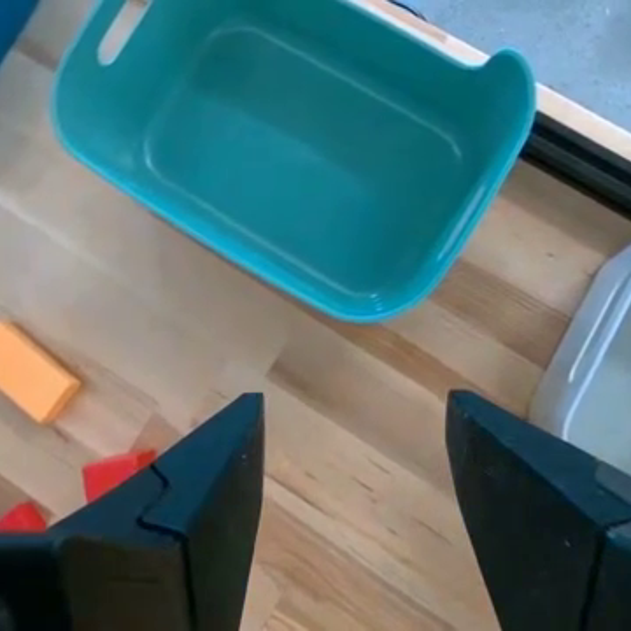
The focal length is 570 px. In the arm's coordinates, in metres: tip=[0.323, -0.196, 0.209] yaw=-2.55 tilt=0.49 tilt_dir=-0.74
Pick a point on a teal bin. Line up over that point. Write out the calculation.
Teal bin: at (298, 167)
Where the gripper would land: (376, 393)
Gap right in the picture ≈ -0.044 m
Gap up in the picture ≈ 0.133 m
Picture right, in the arm's axes = (cos(yaw), sin(yaw)) = (cos(-2.55), sin(-2.55)) = (-0.830, -0.558)
Picture up, in the arm's axes = (-sin(yaw), cos(yaw)) = (0.558, -0.830)
Move = gap right × picture right + gap up × picture up = -0.044 × (-0.830, -0.558) + 0.133 × (0.558, -0.830) = (0.111, -0.086) m
Goal = tip + move = (0.323, -0.196) + (0.111, -0.086) = (0.434, -0.282) m
Distance to move = √(0.111² + (-0.086)²) = 0.140 m
Lined up to begin with (within 0.02 m)? 0.140 ≥ 0.02, so no
